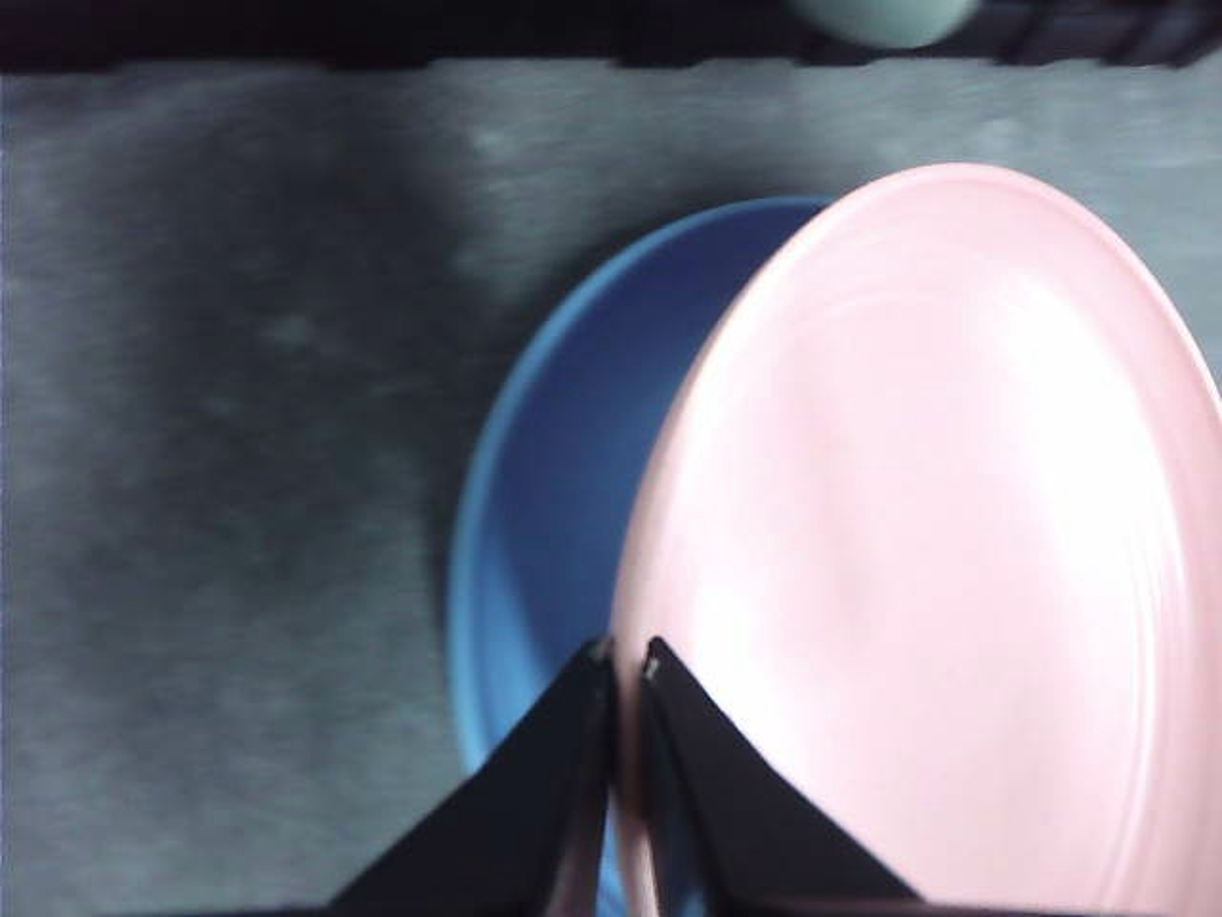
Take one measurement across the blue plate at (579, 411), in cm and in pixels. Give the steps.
Real span ≈ 12.8 cm
Edges: (455, 702), (708, 211)
Span in pixels = √((708 − 455)² + (702 − 211)²) = 552 px
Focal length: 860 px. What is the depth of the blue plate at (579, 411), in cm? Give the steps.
Depth = focal length × real span ÷ span in pixels = 860 × 12.8 ÷ 552 = 19.9 cm
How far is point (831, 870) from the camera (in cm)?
7.1
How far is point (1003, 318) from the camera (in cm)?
21.2
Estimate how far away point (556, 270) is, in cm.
21.3
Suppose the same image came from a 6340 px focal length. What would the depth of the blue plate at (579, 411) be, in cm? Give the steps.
Depth = focal length × real span ÷ span in pixels = 6340 × 12.8 ÷ 552 = 147.0 cm
